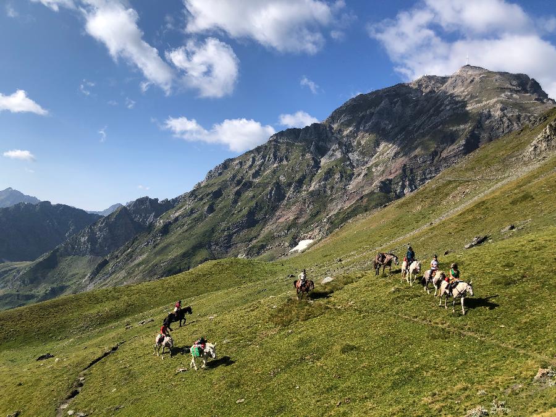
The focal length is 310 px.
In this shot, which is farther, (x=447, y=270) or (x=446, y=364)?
(x=447, y=270)

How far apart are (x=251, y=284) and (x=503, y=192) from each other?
62486 millimetres

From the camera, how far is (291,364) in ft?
89.7

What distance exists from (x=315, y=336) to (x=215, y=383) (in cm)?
1038

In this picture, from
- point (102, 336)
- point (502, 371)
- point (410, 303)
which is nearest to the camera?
point (502, 371)

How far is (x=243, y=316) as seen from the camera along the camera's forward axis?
43.4 metres

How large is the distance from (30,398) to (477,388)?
1855 inches

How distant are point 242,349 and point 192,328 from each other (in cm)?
1494

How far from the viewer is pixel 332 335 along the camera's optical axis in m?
30.3

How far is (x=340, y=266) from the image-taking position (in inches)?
2795

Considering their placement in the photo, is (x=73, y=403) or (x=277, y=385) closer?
(x=277, y=385)

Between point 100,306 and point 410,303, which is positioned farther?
point 100,306

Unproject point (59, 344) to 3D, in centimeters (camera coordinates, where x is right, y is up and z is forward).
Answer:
(-4252, -2646, 5972)

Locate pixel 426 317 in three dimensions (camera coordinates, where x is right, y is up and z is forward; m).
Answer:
(13.62, -10.03, 28.12)

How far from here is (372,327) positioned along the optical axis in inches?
1166

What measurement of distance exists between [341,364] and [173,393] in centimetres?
1571

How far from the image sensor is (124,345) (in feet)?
156

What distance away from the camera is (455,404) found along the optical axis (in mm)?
17062

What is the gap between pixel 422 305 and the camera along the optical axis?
3075cm

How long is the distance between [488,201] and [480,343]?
5935 cm

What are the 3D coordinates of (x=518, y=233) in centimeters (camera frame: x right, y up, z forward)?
(3702, -380, 4719)

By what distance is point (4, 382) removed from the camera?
142 ft

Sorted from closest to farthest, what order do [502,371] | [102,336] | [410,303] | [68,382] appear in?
[502,371], [410,303], [68,382], [102,336]
